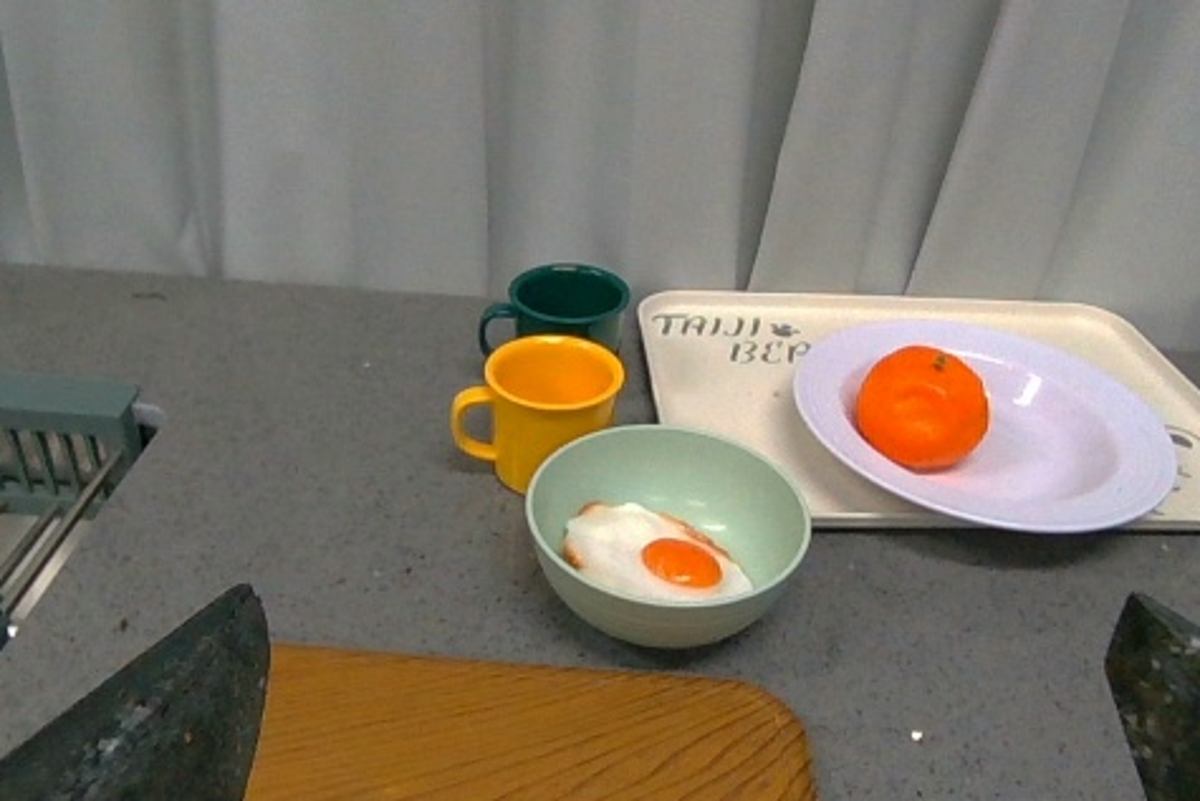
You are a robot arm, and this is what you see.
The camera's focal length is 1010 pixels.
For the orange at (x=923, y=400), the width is 75 mm.
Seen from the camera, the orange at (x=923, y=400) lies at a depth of 582 mm.
